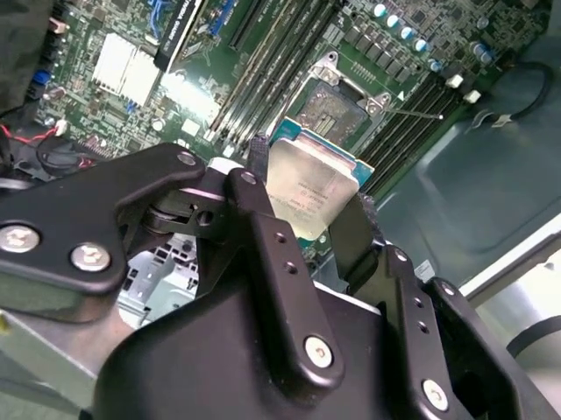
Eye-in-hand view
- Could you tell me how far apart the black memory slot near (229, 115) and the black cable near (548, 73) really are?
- I get 23.2 cm.
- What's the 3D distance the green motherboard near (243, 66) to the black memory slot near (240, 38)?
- roughly 2.3 cm
